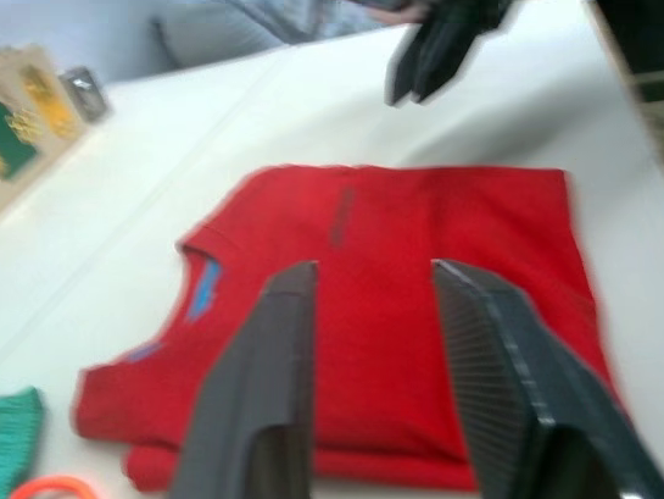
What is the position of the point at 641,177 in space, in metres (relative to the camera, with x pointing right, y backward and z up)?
(0.188, -0.290, 0.044)

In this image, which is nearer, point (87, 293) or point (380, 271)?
point (380, 271)

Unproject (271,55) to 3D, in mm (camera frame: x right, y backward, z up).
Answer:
(-108, -829, 340)

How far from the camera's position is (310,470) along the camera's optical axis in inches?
2.66

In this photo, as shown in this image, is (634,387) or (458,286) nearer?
(458,286)

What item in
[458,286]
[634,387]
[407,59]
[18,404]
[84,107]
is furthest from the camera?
[84,107]

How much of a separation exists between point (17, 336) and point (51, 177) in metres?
0.344

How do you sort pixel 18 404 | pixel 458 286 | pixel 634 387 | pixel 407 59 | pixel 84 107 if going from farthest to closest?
pixel 84 107
pixel 407 59
pixel 18 404
pixel 634 387
pixel 458 286

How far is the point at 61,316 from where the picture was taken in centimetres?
33.1

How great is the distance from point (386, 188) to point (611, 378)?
0.178 metres

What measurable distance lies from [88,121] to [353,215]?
0.498m

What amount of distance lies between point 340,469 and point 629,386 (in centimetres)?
11.7

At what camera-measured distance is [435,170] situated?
323 millimetres

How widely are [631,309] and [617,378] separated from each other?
0.041 m

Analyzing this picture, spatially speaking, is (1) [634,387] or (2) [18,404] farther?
(2) [18,404]

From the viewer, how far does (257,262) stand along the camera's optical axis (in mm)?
301

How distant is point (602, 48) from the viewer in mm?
451

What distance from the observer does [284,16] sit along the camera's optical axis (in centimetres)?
84.4

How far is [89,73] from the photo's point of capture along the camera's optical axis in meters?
0.639

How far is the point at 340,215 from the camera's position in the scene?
1.035ft

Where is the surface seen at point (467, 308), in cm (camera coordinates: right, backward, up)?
(2.3, -8.2, -1.0)

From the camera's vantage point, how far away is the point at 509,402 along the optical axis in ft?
0.214

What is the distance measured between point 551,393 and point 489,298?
0.019 meters
